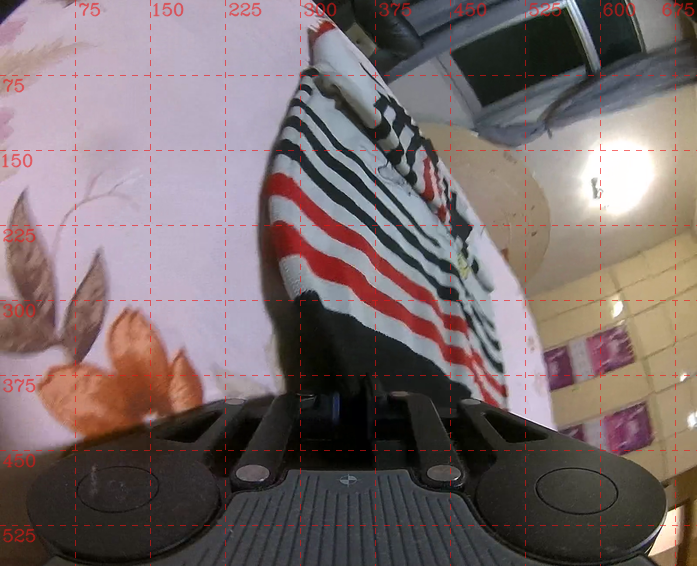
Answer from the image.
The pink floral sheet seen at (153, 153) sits 9.3 cm from the camera.
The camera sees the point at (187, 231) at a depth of 9.8 cm.
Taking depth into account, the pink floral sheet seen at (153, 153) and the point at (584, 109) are 215.7 cm apart.
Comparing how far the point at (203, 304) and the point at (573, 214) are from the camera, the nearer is the point at (203, 304).
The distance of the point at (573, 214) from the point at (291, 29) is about 257.2 cm.
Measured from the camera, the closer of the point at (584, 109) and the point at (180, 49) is the point at (180, 49).
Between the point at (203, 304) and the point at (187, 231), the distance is 2.5 cm.
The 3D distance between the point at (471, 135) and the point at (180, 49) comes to 192.0 cm.
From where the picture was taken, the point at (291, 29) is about 23.2 cm away.
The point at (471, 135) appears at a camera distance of 163.8 cm.
